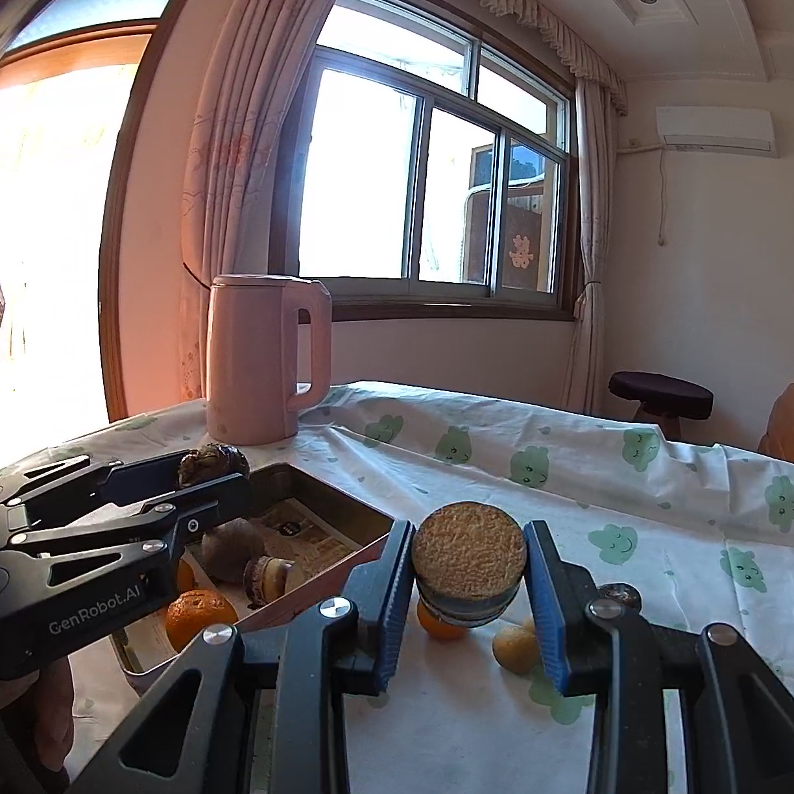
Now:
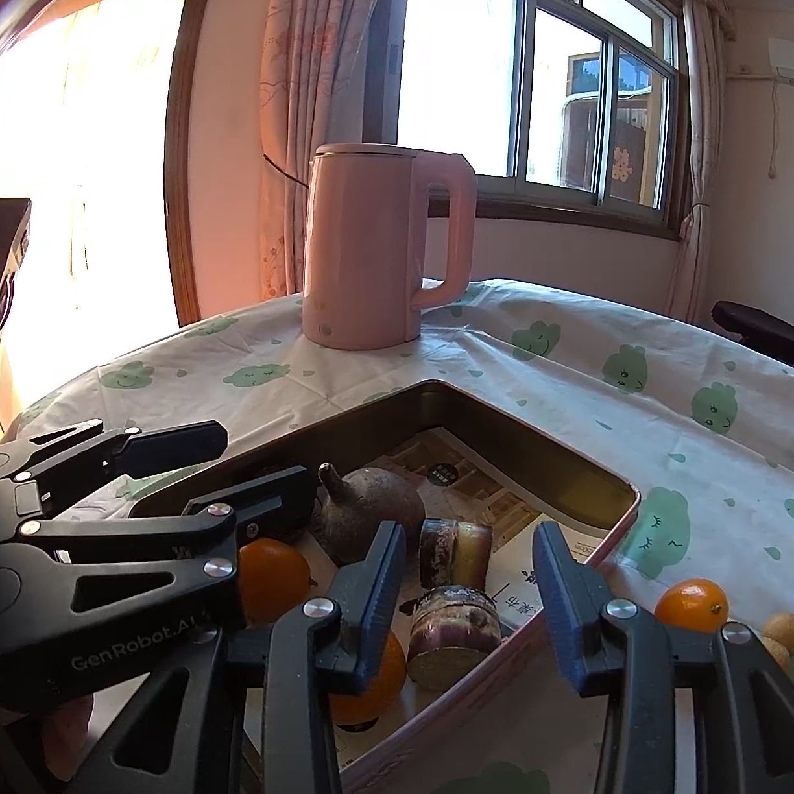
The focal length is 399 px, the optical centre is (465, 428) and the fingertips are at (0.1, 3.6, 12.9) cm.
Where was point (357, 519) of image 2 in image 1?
[217, 544]
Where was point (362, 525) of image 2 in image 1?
[220, 548]
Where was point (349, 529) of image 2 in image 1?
[212, 550]
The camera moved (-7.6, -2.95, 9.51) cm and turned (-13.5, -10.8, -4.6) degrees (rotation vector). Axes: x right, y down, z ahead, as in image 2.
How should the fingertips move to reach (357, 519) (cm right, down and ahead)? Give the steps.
In image 1: (217, 544)
Lens distortion: too large to triangulate
Depth by eye ≈ 15.8 cm
Right of the camera ≈ -4.5 cm
Down from the camera ≈ 3.7 cm
From the fingertips = (right, down, depth) − fingertips = (-4.5, 3.7, 15.8) − (0.1, 3.6, 12.9) = (-4.6, 0.1, 2.9) cm
Between the fingers? no
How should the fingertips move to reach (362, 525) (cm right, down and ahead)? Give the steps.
In image 1: (220, 548)
Lens distortion: too large to triangulate
Depth by eye ≈ 15.7 cm
Right of the camera ≈ -4.3 cm
Down from the camera ≈ 4.0 cm
From the fingertips = (right, down, depth) − fingertips = (-4.3, 4.0, 15.7) − (0.1, 3.6, 12.9) = (-4.4, 0.4, 2.8) cm
Between the fingers? no
